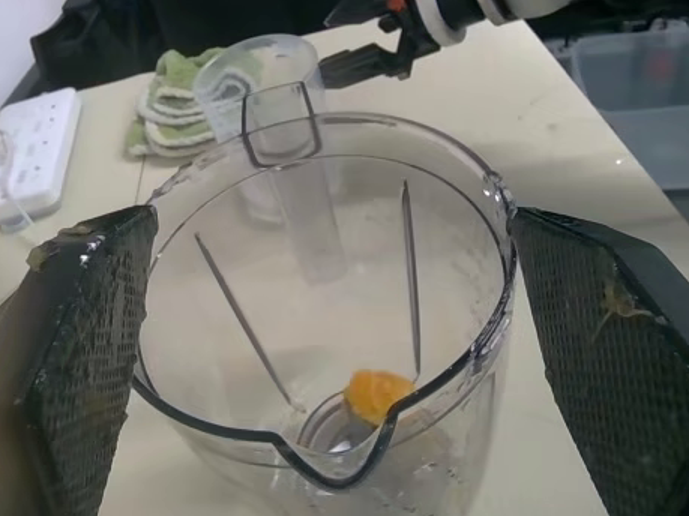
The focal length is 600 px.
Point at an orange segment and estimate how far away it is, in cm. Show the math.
Location: (373, 390)
Edges: (353, 412), (392, 373)
Size in the image = sqrt((392 - 353)**2 + (412 - 373)**2) = 55 px
True size ~ 2.6 cm
Distance = focal length * true size / size in the image = 600 * 2.6 / 55 = 28.4 cm
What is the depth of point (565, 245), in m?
0.08
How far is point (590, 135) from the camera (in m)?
0.45
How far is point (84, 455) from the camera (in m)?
0.07
